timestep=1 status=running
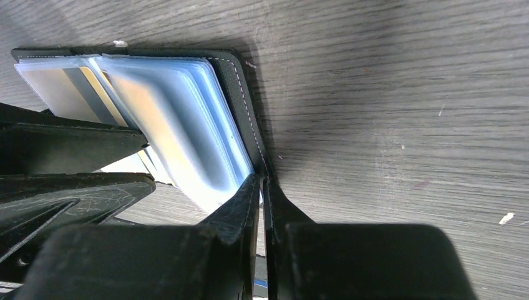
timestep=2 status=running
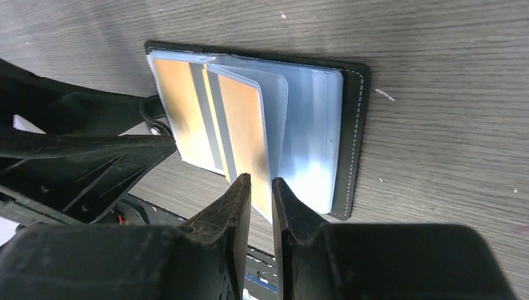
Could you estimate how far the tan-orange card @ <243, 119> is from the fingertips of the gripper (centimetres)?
3.6
